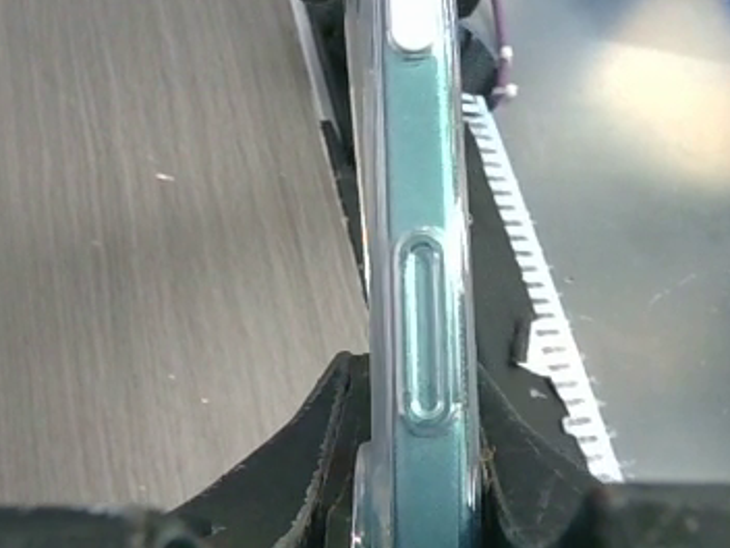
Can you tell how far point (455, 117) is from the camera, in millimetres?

About 87 mm from the camera.

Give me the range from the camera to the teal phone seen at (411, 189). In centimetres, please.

Approximately 8.4 cm.

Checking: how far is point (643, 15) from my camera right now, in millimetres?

Roughly 686 mm.

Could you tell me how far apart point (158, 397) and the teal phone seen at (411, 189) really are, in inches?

Around 12.3 in.

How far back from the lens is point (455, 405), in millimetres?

The depth is 80 mm.

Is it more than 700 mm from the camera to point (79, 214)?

no

